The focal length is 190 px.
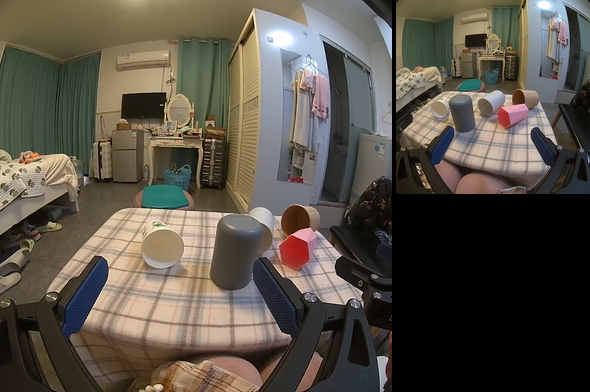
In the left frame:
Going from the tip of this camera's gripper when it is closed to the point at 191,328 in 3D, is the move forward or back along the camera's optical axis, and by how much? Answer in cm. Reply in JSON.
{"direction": "forward", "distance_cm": 5.6}

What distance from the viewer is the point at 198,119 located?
106.85 inches

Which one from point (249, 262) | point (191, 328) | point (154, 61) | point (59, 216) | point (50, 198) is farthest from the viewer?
point (154, 61)

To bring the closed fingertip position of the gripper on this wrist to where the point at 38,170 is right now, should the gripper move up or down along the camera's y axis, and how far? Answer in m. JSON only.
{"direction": "up", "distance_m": 0.250}

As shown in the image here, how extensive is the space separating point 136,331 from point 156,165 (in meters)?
2.755

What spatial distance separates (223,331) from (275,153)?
4.698ft

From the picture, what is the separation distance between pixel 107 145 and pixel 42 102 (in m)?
1.715

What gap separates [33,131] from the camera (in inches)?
83.31

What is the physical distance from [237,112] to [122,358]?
2.485 meters

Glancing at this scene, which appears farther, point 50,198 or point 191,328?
point 50,198

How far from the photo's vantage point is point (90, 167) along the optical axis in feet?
9.221

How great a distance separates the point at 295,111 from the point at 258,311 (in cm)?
154.7

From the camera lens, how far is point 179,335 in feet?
0.562

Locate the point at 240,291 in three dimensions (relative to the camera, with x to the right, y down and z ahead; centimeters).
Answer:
(7.1, 14.4, 24.9)

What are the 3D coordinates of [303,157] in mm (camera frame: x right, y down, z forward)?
(943, -345, 1397)

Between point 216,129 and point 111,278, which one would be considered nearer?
point 111,278

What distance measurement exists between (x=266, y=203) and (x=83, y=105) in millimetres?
3412

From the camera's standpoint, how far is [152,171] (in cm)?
267.9

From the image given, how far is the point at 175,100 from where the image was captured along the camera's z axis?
8.558ft

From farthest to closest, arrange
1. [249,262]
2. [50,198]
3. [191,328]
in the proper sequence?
[50,198]
[249,262]
[191,328]

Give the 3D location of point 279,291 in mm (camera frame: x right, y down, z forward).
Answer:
(40, 43, 72)

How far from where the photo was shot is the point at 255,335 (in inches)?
6.75

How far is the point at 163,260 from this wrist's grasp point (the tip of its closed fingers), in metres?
0.178

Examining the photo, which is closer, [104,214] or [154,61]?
[104,214]

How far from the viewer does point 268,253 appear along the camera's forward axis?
349 mm

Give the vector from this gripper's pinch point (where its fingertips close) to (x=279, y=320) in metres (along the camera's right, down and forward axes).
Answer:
(0.052, 0.015, -0.062)

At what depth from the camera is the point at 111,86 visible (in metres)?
2.583
